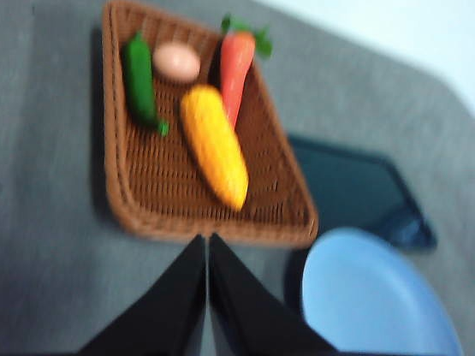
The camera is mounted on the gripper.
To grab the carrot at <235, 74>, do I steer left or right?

right

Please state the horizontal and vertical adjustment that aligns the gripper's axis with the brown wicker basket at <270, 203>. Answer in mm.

63 mm to the right / 117 mm down

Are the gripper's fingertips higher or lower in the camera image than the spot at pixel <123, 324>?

higher

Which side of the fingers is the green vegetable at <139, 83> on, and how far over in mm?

71 mm to the left

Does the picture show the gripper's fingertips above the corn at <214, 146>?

no

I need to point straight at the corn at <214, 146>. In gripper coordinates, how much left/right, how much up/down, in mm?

6 mm to the right / 58 mm down

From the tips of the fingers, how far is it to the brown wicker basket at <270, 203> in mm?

approximately 281 mm

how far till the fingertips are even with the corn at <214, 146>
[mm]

approximately 252 mm

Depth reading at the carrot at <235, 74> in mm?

approximately 461 mm

